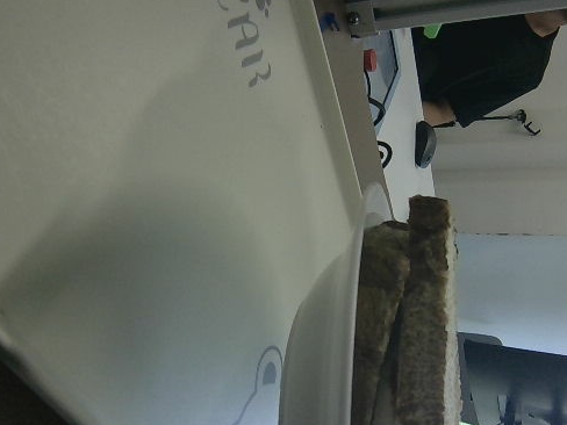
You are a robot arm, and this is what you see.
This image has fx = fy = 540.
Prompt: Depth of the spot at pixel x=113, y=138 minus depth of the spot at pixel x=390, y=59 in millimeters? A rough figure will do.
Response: Around -689 mm

